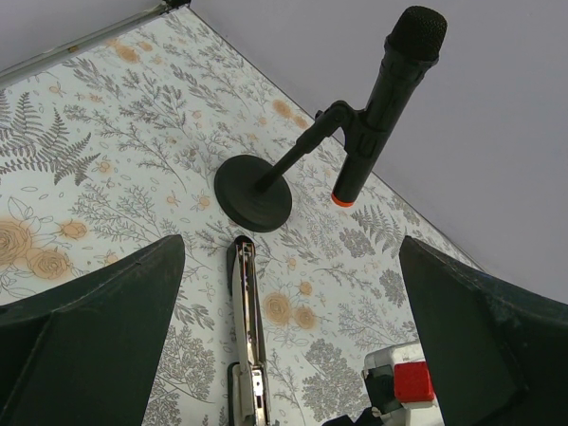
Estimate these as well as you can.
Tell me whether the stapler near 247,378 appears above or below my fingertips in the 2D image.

below

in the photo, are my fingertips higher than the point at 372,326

yes

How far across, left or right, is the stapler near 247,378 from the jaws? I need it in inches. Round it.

2 left

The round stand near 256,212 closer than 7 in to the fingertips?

no

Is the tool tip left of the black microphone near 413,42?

yes

